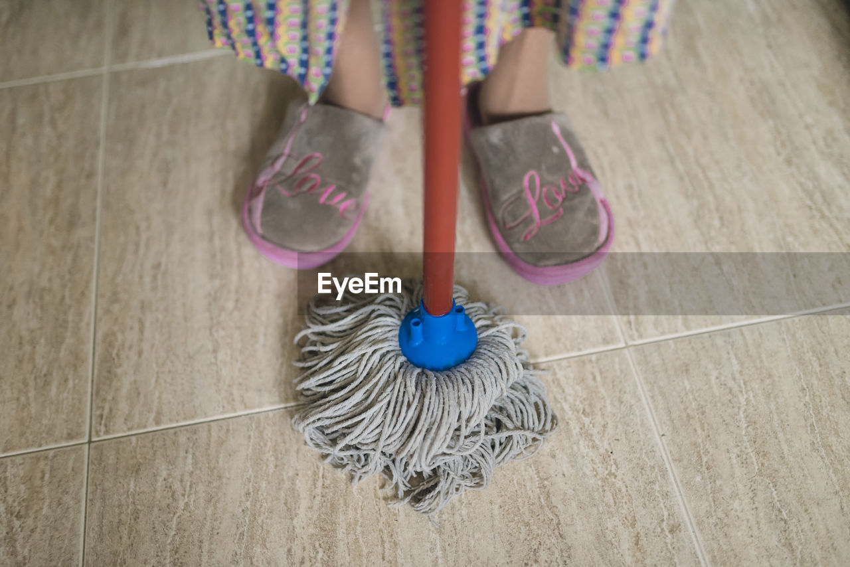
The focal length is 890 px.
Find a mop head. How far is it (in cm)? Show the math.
Position in the image: (416, 400)
Opposite edges: (298, 366), (546, 435)
Size in the image = sqrt((546 - 298)^2 + (435 - 366)^2) = 257 px
Real size ≈ 20.8 cm
Distance from the camera = focal length * real size / size in the image = 890 * 20.8 / 257 = 72.0 cm
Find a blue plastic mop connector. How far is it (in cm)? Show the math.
Position in the image: (437, 337)
Opposite edges: (398, 339), (477, 336)
Size in the image = sqrt((477 - 398)^2 + (339 - 336)^2) = 79 px
Real size ≈ 6.3 cm
Distance from the camera = focal length * real size / size in the image = 890 * 6.3 / 79 = 71.0 cm
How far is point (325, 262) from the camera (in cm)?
84.0
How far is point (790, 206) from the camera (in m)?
0.871
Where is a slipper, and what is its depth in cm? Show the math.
Position in the image: (540, 196)
Opposite edges: (473, 89), (582, 276)
Size in the image = sqrt((582 - 473)^2 + (276 - 89)^2) = 216 px
Real size ≈ 20.0 cm
Distance from the camera = focal length * real size / size in the image = 890 * 20.0 / 216 = 82.4 cm
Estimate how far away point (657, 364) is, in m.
0.794
